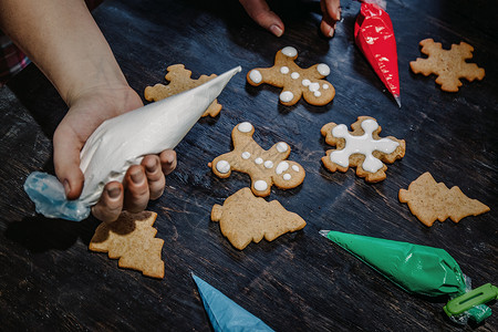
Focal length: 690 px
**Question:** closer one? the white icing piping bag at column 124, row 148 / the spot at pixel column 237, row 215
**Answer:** white icing piping bag at column 124, row 148

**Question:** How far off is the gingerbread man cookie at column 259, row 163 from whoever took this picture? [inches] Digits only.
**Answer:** 26

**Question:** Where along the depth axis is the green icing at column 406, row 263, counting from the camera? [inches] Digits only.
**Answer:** 23

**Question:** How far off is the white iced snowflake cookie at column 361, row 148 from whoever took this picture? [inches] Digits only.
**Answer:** 27

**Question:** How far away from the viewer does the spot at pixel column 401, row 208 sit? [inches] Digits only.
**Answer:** 26

